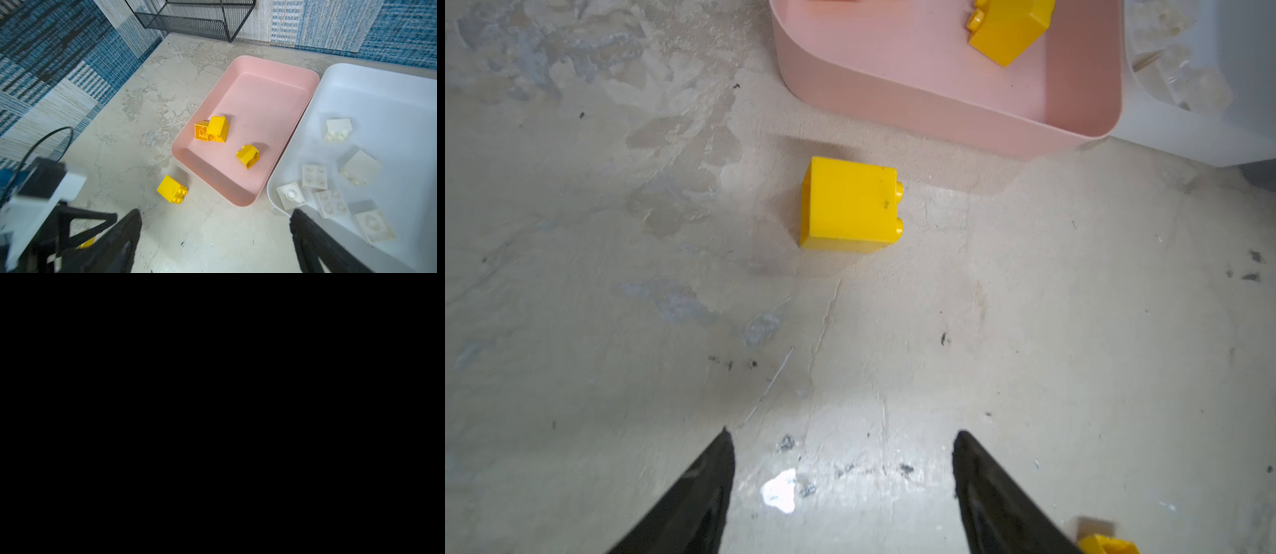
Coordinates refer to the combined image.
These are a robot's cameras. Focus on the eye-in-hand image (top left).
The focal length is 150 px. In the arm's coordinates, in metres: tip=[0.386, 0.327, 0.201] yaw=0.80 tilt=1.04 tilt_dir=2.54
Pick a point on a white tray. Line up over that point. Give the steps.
White tray: at (378, 94)
Where the gripper would land: (246, 230)
Error right in the picture: about 0.256 m
Error up in the picture: about 0.191 m
Picture right, in the arm's axes = (cos(yaw), sin(yaw)) = (cos(0.80), sin(0.80)) = (0.697, 0.717)
Picture up, in the arm's axes = (-sin(yaw), cos(yaw)) = (-0.717, 0.697)
Move = error right * picture right + error up * picture up = 0.256 * (0.697, 0.717) + 0.191 * (-0.717, 0.697) = (0.041, 0.317) m
Goal = tip + move = (0.386, 0.327) + (0.041, 0.317) = (0.427, 0.644) m
Length of the move = sqrt(0.041^2 + 0.317^2) = 0.320 m
Lined up to begin with (within 0.02 m)? 0.320 >= 0.02, so no
